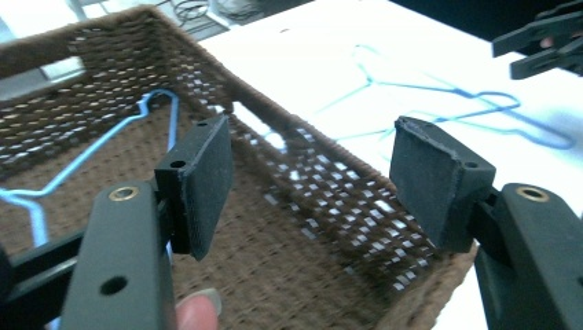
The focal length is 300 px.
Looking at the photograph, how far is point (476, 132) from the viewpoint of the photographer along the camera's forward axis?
1.314 ft

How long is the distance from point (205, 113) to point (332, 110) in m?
0.170

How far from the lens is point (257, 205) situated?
304 millimetres

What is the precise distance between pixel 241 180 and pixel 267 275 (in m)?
0.107

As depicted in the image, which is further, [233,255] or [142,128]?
[142,128]

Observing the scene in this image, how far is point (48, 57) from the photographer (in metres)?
0.285

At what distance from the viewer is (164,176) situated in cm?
7.7

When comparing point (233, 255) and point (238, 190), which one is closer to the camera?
point (233, 255)

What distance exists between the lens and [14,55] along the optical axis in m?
0.267

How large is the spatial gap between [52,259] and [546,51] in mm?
453

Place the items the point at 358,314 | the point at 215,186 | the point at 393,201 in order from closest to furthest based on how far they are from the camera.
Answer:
the point at 215,186
the point at 393,201
the point at 358,314

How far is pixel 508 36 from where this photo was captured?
1.218 ft

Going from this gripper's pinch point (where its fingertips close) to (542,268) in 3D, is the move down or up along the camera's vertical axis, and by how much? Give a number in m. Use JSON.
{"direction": "down", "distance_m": 0.023}

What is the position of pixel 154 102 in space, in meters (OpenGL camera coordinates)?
(-0.180, 0.083, -0.391)

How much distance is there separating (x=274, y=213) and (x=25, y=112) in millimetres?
273

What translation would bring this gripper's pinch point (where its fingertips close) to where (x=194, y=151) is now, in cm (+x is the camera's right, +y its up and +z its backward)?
(-3.2, -0.1, 2.3)

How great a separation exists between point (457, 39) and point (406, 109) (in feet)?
0.884

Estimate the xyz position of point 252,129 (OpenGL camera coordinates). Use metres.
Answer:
(-0.039, 0.035, -0.294)

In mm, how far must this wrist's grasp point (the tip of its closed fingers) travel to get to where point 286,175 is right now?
163

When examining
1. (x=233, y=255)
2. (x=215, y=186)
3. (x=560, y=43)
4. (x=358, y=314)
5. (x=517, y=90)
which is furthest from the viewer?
(x=517, y=90)

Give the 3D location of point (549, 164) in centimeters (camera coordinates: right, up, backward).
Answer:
(32.1, 0.1, -36.9)

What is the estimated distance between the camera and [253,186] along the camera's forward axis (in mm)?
319

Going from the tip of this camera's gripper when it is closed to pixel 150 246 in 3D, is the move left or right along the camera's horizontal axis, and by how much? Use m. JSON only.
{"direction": "left", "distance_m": 0.032}

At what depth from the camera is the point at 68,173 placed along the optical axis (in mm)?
314

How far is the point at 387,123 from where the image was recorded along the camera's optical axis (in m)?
0.403

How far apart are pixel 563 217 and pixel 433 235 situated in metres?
0.032

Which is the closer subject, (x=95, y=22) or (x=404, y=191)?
(x=404, y=191)
